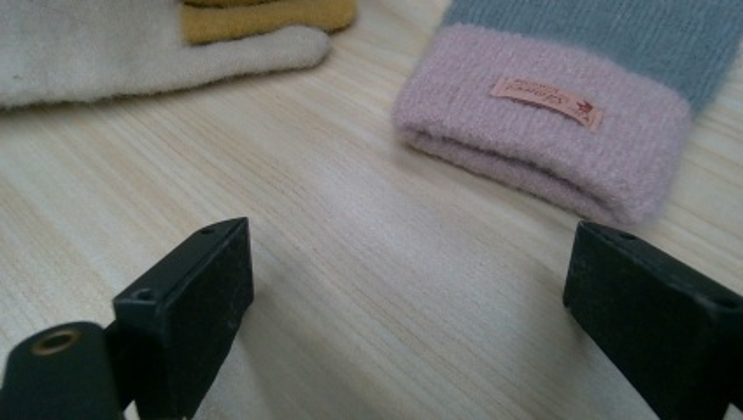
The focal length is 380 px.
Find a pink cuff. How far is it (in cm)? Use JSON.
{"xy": [601, 170], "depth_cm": 9.9}
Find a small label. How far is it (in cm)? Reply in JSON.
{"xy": [533, 91], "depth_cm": 11.3}
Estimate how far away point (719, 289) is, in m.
0.059
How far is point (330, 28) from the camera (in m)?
0.148
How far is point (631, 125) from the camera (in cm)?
10.8
